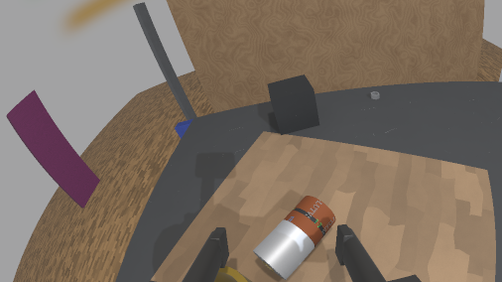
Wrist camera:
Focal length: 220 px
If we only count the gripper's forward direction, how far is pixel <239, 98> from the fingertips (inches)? 14.6in.
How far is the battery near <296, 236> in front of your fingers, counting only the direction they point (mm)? 11mm.
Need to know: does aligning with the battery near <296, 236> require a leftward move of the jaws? No.
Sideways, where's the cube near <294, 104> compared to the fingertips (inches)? Right 0.6in.
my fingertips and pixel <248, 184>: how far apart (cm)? 11.1cm.
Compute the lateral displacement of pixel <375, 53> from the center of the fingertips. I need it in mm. Right 195mm.
